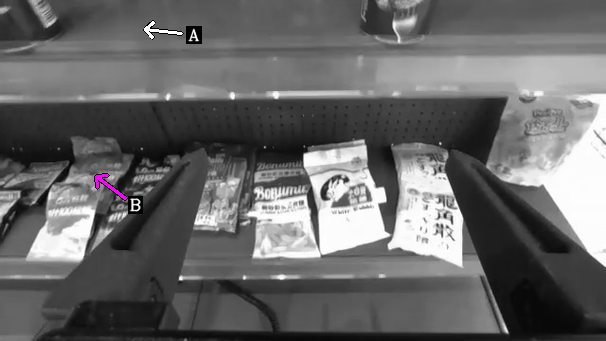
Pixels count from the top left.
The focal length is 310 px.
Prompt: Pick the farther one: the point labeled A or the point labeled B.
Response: point labeled B

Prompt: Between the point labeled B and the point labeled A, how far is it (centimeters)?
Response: 52.0

